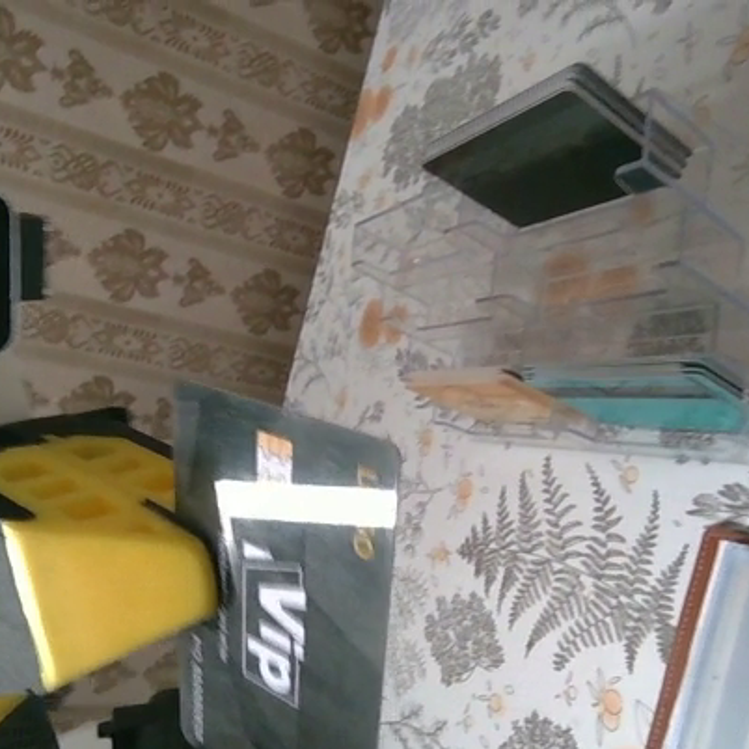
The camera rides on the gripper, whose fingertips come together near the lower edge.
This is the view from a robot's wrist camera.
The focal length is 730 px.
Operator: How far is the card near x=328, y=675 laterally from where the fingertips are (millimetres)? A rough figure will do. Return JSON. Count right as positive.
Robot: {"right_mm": -14}
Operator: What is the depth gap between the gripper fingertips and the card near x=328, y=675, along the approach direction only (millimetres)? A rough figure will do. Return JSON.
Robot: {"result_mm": 31}
